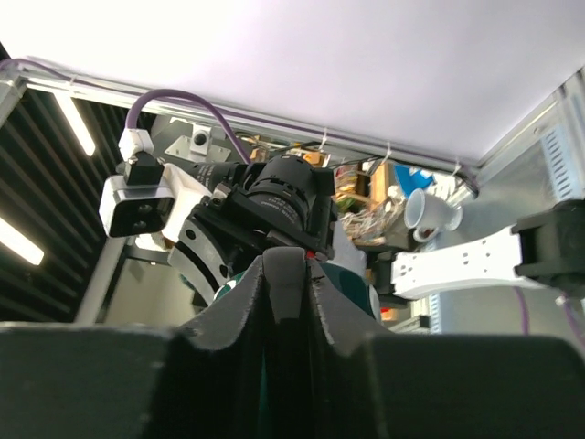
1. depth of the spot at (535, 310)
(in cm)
52.4 centimetres
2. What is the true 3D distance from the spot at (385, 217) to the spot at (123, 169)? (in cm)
245.9 centimetres
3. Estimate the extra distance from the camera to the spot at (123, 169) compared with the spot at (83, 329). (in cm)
19.9 centimetres
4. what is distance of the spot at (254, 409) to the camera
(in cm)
8.0 centimetres
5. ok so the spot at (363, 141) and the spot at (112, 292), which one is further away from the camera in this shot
the spot at (112, 292)
